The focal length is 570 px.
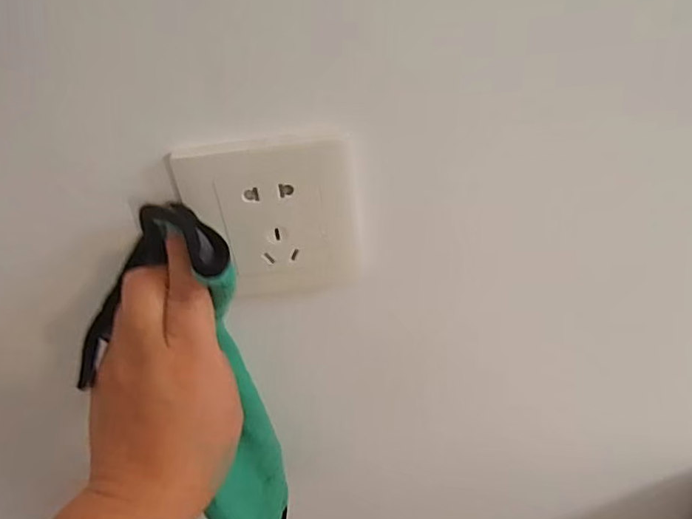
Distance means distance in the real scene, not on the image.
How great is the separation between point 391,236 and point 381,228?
0.056ft

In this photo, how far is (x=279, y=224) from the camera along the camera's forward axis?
293 mm

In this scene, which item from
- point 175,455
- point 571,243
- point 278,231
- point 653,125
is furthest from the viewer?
point 571,243

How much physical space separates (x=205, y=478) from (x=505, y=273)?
0.525 meters

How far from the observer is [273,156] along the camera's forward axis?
0.271 m

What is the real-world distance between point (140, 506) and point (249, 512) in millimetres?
126

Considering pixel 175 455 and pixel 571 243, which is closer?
pixel 175 455

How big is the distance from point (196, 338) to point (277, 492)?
0.165 m

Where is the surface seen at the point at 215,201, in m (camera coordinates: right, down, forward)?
(-0.065, -0.028, 0.283)

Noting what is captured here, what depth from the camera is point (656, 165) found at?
1.993 ft

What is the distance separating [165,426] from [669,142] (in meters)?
0.578

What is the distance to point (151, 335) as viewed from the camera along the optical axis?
0.883 feet

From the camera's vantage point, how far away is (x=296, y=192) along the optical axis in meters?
0.284

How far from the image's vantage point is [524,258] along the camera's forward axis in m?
0.697

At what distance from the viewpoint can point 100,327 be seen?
29.6cm

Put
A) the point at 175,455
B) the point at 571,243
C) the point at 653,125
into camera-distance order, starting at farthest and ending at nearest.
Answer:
the point at 571,243
the point at 653,125
the point at 175,455

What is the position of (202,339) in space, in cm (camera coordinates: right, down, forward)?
(-6.9, 3.9, 27.0)

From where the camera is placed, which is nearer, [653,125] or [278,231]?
[278,231]

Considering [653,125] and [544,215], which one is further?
[544,215]

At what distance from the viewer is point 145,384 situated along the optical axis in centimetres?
26.2

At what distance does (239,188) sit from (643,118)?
506 mm

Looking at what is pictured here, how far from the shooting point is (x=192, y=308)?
0.272 meters

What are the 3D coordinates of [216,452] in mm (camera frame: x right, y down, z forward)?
(-63, 94, 270)
